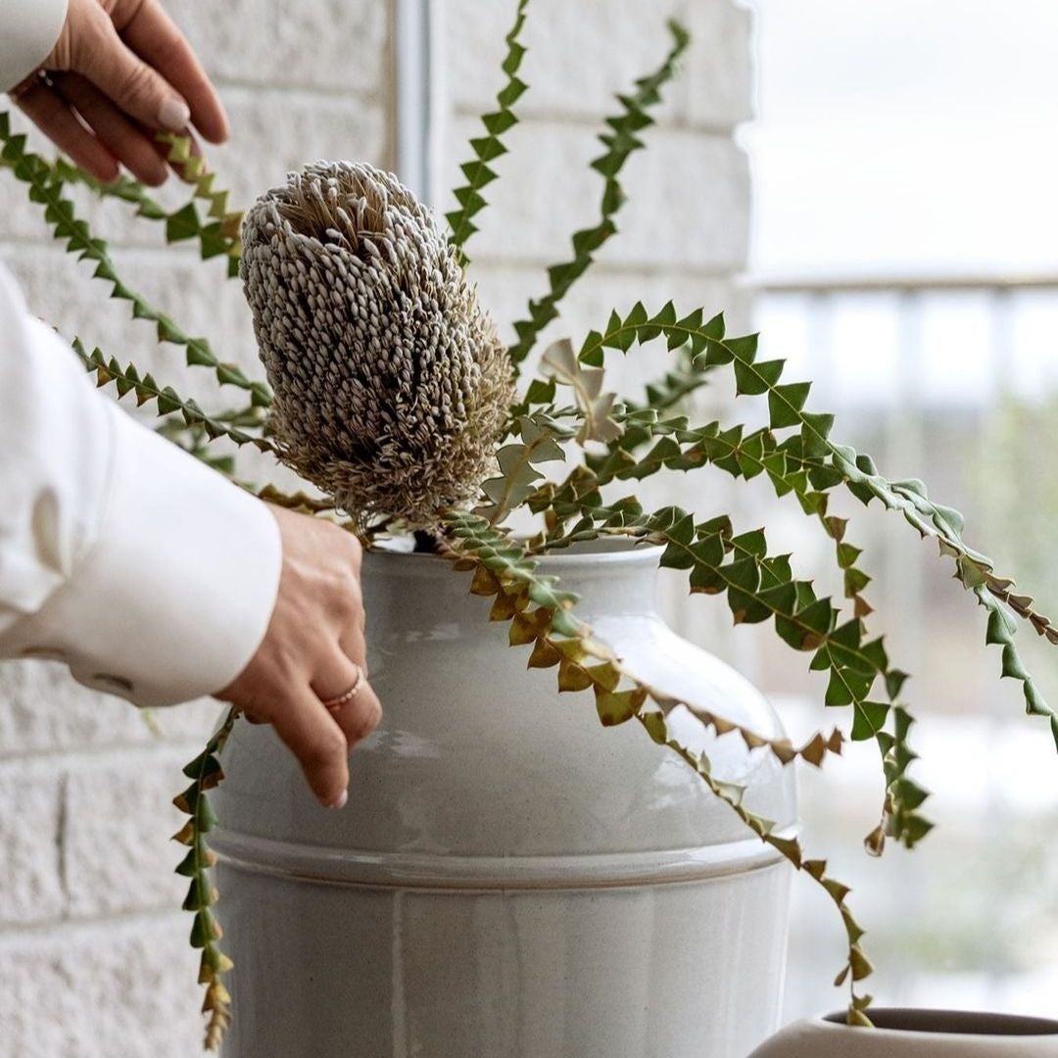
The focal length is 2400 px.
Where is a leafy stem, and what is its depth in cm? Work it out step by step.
Position in the image: (201, 878)
Endpoints: (211, 1049), (229, 710)
Apparent size = sqrt((229 - 211)**2 + (1049 - 710)**2) = 339 px
Actual size ~ 14.9 cm
Distance from the camera = focal length * actual size / apparent size = 2400 * 14.9 / 339 = 105.5 cm
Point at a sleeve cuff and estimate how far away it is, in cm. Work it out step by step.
Position in the image: (168, 580)
Endpoints: (135, 702), (197, 461)
Apparent size = sqrt((197 - 135)**2 + (702 - 461)**2) = 249 px
Actual size ~ 9.4 cm
Distance from the camera = focal length * actual size / apparent size = 2400 * 9.4 / 249 = 90.6 cm
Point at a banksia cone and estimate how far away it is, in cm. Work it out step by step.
Position in the image: (372, 346)
Endpoints: (306, 168), (436, 517)
Apparent size = sqrt((436 - 306)**2 + (517 - 168)**2) = 372 px
Actual size ~ 16.4 cm
Distance from the camera = focal length * actual size / apparent size = 2400 * 16.4 / 372 = 105.8 cm
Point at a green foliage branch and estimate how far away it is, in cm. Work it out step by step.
Position in the image: (633, 696)
Endpoints: (447, 513), (870, 966)
Apparent size = sqrt((870 - 447)**2 + (966 - 513)**2) = 620 px
Actual size ~ 25.5 cm
Distance from the camera = focal length * actual size / apparent size = 2400 * 25.5 / 620 = 98.7 cm
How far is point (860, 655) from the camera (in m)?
0.99
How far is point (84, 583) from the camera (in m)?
0.89
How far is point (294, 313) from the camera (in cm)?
104.7
